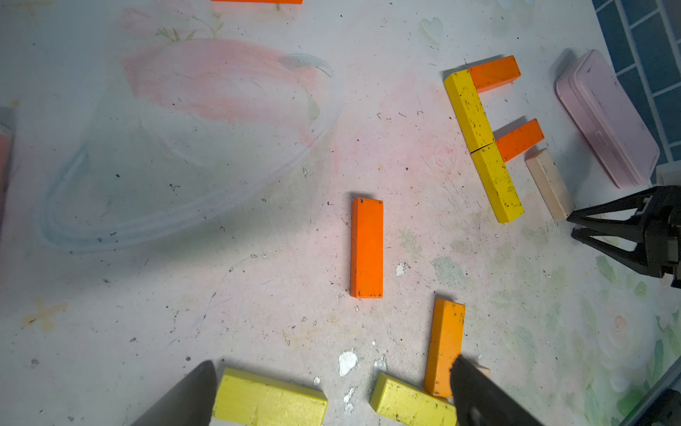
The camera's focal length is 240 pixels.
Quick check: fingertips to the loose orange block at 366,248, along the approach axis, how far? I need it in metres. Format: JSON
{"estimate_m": 0.129}
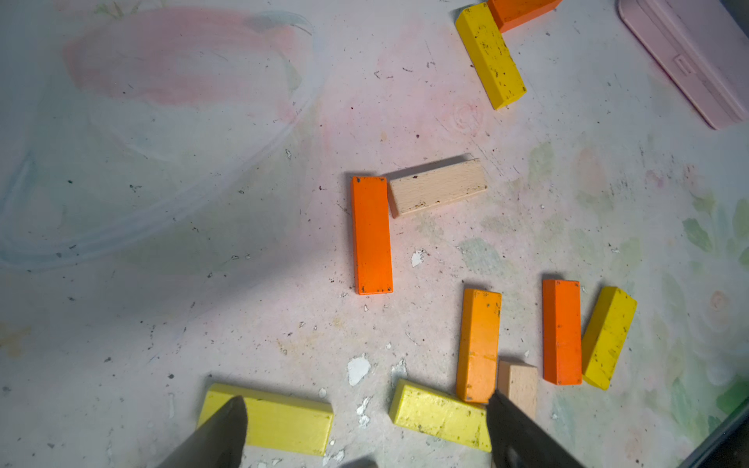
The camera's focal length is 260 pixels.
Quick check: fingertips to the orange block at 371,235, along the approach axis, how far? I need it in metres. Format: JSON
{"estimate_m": 0.127}
